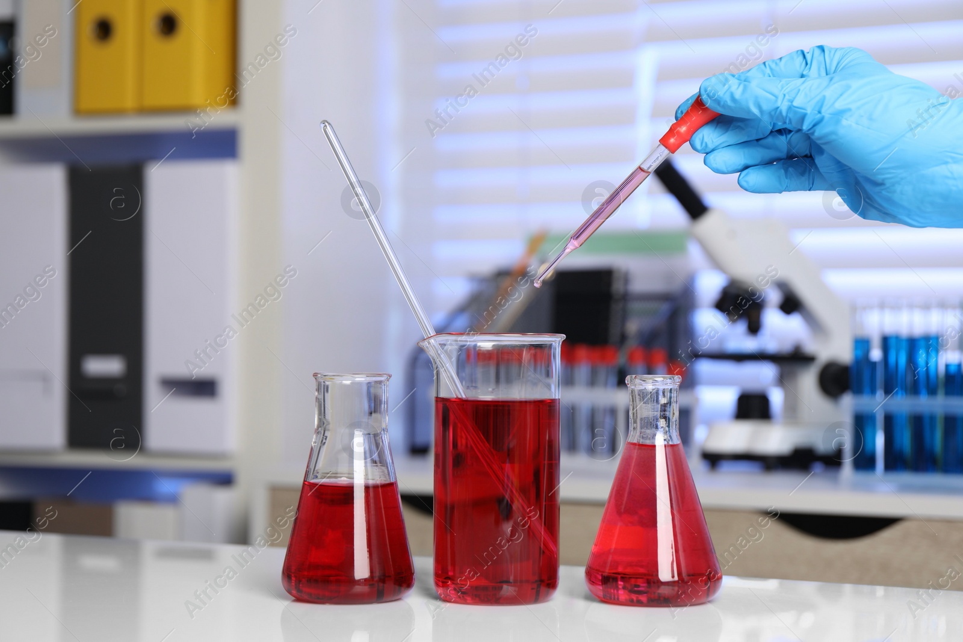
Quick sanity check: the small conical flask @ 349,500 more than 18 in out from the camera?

yep

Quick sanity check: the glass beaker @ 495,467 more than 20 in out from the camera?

yep

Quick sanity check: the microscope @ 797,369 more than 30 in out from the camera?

yep

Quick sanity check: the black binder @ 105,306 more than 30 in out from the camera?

yep

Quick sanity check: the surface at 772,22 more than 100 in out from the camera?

nope

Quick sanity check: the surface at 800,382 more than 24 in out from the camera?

yep

